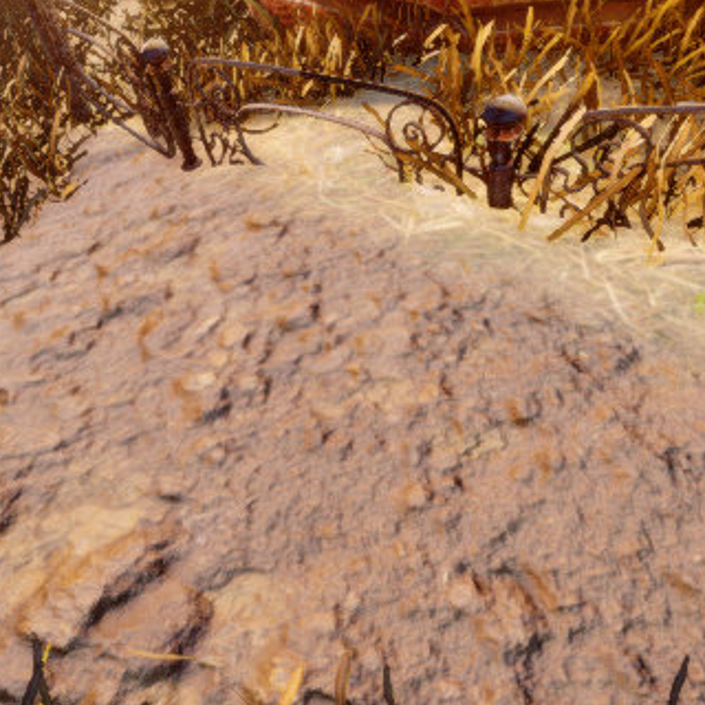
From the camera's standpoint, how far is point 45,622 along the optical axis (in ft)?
5.62

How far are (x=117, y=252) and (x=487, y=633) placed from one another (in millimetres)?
2553

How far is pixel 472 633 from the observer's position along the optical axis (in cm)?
164

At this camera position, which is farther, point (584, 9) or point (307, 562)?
point (584, 9)

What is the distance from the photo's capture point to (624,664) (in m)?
1.58

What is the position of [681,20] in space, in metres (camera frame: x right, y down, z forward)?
(1.66, -1.69, 4.16)

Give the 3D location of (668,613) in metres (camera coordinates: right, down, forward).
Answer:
(0.70, 0.60, 1.66)

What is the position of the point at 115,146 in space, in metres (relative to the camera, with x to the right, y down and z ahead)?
(-1.78, -1.51, 5.23)

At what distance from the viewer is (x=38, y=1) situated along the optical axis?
495 centimetres

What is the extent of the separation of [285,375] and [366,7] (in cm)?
335

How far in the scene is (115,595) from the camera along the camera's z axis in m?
1.77

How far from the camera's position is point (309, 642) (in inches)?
64.7

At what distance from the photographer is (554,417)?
2108mm

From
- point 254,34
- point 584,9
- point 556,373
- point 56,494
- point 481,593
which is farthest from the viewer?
point 254,34

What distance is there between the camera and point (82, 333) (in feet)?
9.13

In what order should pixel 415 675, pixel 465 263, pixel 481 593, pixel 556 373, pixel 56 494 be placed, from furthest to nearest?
pixel 465 263 > pixel 556 373 > pixel 56 494 > pixel 481 593 > pixel 415 675

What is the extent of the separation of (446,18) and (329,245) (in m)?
2.41

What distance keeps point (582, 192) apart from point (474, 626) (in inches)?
95.0

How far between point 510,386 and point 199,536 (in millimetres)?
1029

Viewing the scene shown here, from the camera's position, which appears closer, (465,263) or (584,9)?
(465,263)

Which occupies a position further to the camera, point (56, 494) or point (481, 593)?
point (56, 494)

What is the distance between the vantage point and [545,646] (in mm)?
1613

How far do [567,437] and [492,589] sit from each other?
0.53 m
